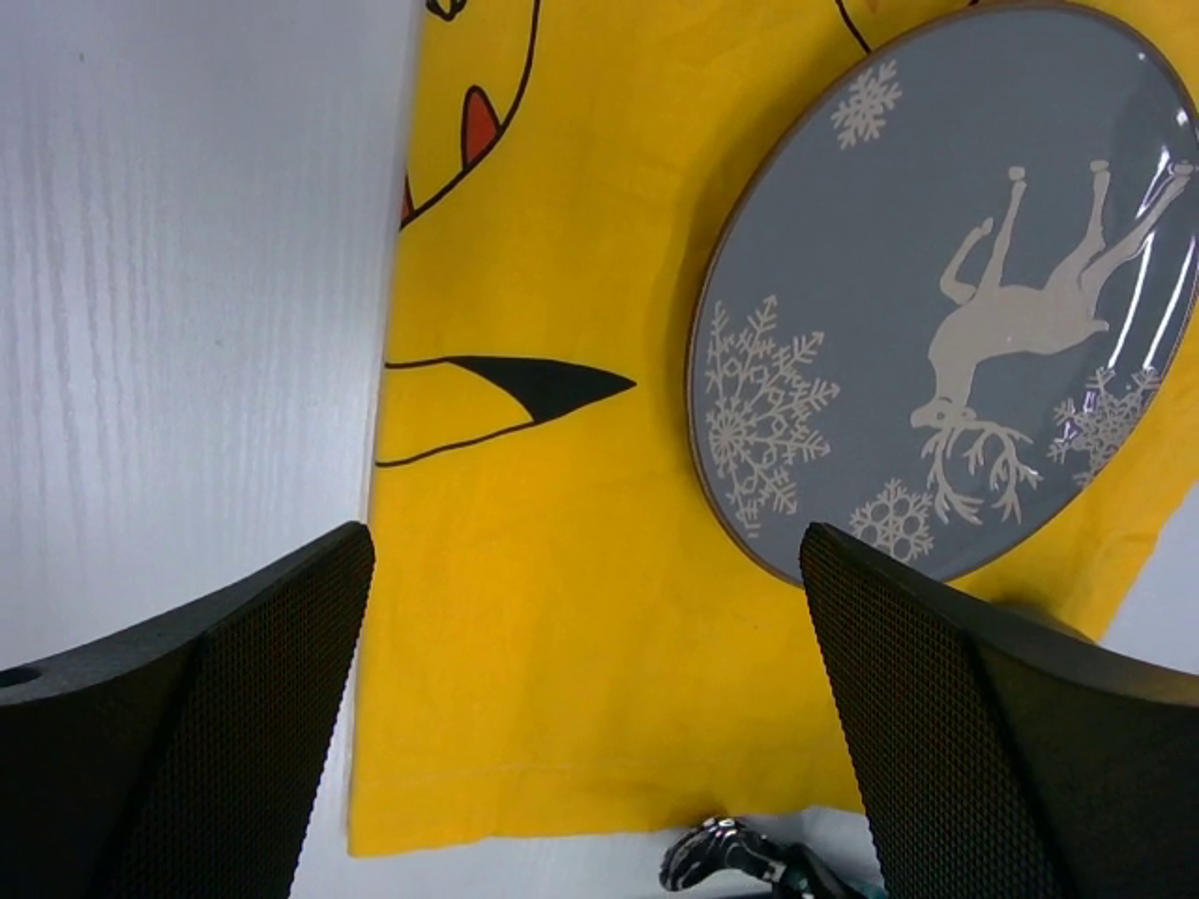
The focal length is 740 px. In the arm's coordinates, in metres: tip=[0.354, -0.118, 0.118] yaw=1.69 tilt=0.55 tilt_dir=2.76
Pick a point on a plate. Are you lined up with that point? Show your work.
Plate: at (943, 313)
Going straight down, the gripper lands at: (501, 394)
Offset right in the image: about 0.163 m
Offset up in the image: about 0.018 m
Image right, in the arm's axes = (cos(yaw), sin(yaw)) = (cos(1.69), sin(1.69)) = (-0.119, 0.993)
Image up, in the arm's axes = (-sin(yaw), cos(yaw)) = (-0.993, -0.119)
Move = offset right * image right + offset up * image up = 0.163 * (-0.119, 0.993) + 0.018 * (-0.993, -0.119) = (-0.037, 0.160) m
New position = tip + move = (0.354, -0.118) + (-0.037, 0.160) = (0.317, 0.042) m
Distance to move = sqrt((-0.037)^2 + 0.160^2) = 0.164 m
Lined up (within 0.02 m)? 0.164 >= 0.02, so no
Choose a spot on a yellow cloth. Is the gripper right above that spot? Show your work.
Yellow cloth: at (585, 665)
Going straight down, the gripper lands at: (501, 394)
Offset right in the image: about 0.029 m
Offset up in the image: about -0.119 m
Image right, in the arm's axes = (cos(yaw), sin(yaw)) = (cos(1.69), sin(1.69)) = (-0.119, 0.993)
Image up, in the arm's axes = (-sin(yaw), cos(yaw)) = (-0.993, -0.119)
Move = offset right * image right + offset up * image up = 0.029 * (-0.119, 0.993) + (-0.119) * (-0.993, -0.119) = (0.115, 0.043) m
New position = tip + move = (0.354, -0.118) + (0.115, 0.043) = (0.469, -0.075) m
Distance to move = sqrt(0.115^2 + 0.043^2) = 0.123 m
Lined up (within 0.02 m)? 0.123 >= 0.02, so no
